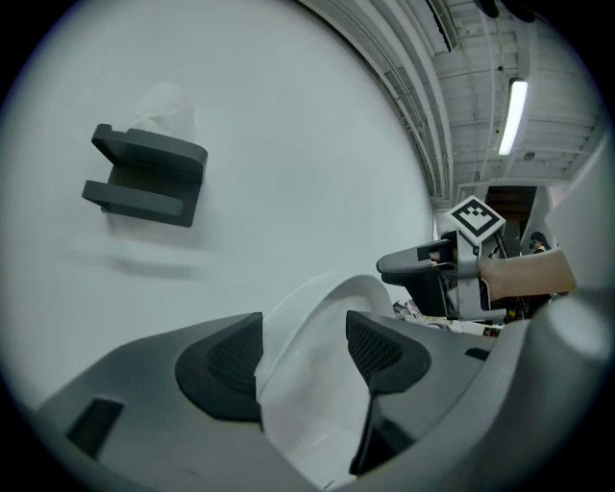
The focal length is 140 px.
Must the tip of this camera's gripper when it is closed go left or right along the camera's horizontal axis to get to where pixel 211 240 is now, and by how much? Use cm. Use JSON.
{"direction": "left", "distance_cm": 17.6}

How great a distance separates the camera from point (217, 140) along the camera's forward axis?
8.72 inches

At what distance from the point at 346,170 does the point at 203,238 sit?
488 mm

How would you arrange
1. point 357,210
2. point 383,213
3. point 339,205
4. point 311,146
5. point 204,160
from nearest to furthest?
point 204,160 → point 311,146 → point 339,205 → point 357,210 → point 383,213

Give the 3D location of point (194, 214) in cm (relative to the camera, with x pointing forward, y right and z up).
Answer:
(21.4, -19.2, 5.1)

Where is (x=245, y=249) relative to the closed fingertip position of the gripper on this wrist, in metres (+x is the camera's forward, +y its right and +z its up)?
(0.167, -0.127, 0.043)

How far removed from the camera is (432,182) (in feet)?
6.829

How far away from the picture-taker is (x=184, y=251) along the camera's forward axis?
20.7 cm

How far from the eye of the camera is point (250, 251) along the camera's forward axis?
283mm

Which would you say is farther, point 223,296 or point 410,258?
point 223,296

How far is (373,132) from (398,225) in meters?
0.615

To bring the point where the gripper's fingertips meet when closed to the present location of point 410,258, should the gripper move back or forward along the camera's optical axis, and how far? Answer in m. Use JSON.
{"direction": "forward", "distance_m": 0.057}

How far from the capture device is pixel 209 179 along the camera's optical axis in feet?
0.736

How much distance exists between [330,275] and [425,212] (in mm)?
2449

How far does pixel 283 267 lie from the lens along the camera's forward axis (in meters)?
0.337

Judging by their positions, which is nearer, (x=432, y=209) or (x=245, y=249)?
(x=245, y=249)

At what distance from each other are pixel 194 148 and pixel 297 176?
250mm

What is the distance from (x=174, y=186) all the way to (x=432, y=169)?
302.0 cm

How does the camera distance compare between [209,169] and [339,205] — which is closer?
[209,169]

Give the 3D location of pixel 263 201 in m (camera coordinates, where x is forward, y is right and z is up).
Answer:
(0.297, -0.088, 0.092)

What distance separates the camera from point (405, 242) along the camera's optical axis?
103.6cm

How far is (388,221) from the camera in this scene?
76.5 centimetres

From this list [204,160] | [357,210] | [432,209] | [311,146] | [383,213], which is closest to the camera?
[204,160]

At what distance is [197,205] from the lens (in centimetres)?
21.6

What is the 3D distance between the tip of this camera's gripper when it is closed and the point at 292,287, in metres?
0.254

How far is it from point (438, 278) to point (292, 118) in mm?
483

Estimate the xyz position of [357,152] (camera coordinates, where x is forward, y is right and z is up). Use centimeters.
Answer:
(53.6, 22.4, 39.1)
